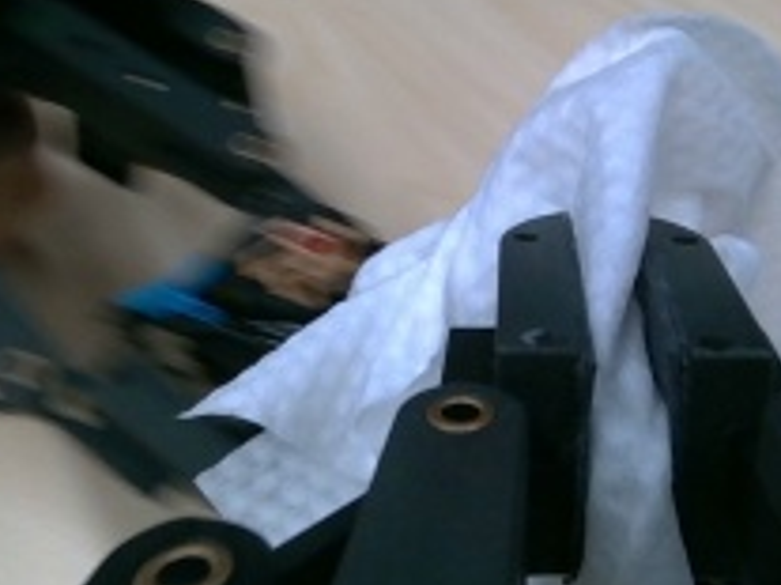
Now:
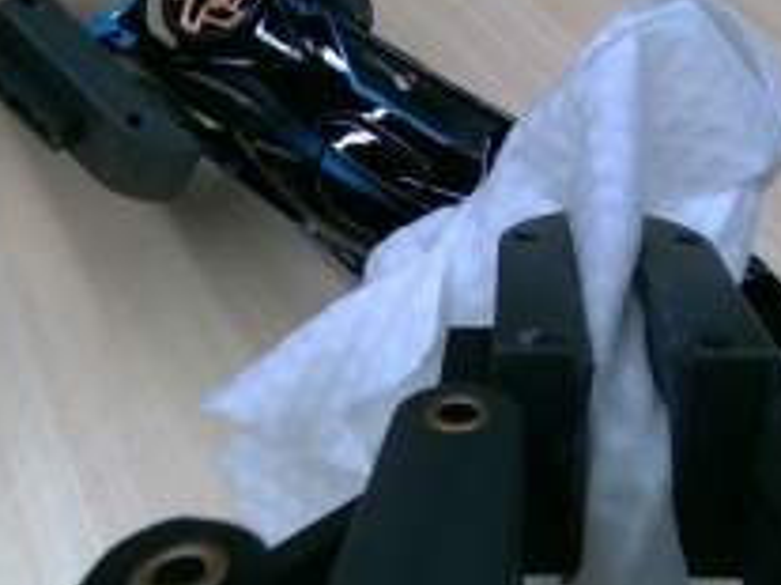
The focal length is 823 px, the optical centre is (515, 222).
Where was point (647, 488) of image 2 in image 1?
moved
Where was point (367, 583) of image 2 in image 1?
on the gripper
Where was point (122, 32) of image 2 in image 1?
moved
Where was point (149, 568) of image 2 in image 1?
on the gripper
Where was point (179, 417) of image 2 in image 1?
out of view
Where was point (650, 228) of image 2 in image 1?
moved
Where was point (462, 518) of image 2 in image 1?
on the gripper
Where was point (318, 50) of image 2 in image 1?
moved
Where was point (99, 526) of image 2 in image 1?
out of view
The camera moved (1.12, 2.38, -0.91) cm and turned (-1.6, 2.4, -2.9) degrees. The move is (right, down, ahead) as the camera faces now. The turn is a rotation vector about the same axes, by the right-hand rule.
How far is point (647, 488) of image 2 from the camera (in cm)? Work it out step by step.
In image 1: it moved, so can't triangulate
Depth by eye ≈ 7.8 cm
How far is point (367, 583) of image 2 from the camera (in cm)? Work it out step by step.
In image 1: it moves with the camera, so can't triangulate
Depth by eye ≈ 5.0 cm
